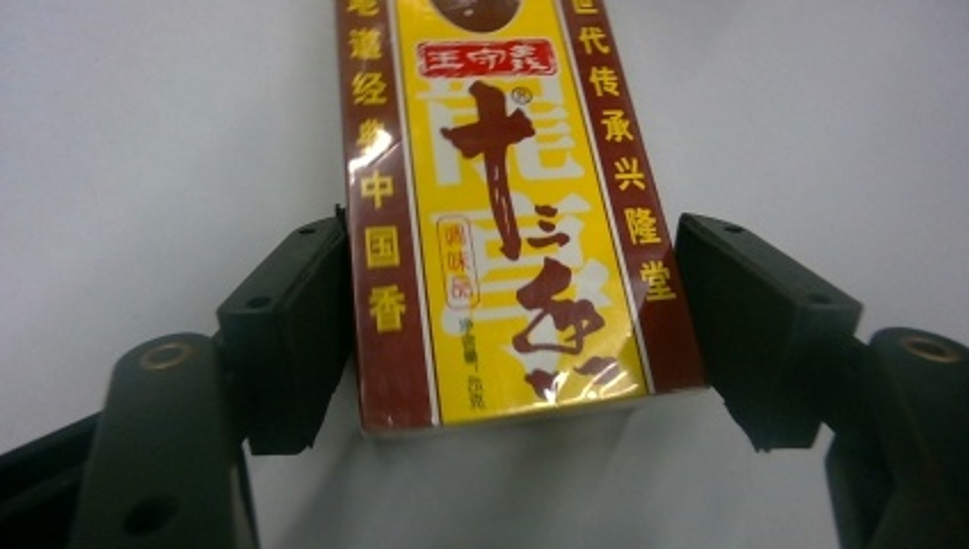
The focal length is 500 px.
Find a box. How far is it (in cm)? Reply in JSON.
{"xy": [522, 314], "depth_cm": 7.6}
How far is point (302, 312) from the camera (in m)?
0.069
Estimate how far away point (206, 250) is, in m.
0.103
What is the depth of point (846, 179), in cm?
13.2
